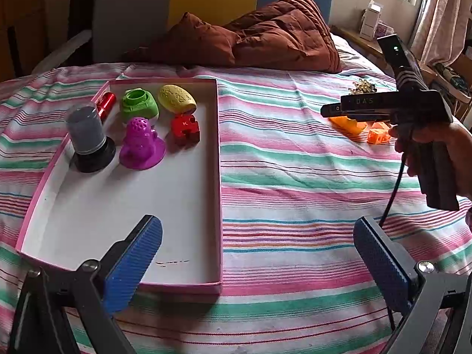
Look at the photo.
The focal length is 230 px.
What's the distance from my viewpoint to the purple toy, in centimeters? Tell me briefly.
The purple toy has a depth from the camera of 22.7 centimeters.
How wide is the red block @ <185, 126>, for grasping purposes, in centimeters? Tell me briefly.
The span of the red block @ <185, 126> from edge to edge is 3.4 centimeters.
Estimate the camera's range to the red block @ <185, 126>. Use centimeters. Tell me briefly.
The red block @ <185, 126> appears at a camera distance of 26.9 centimeters.
Find the depth of the pink-walled box tray. Use centimeters. Tell me briefly.
From the viewpoint of this photo, the pink-walled box tray is 16.9 centimeters away.
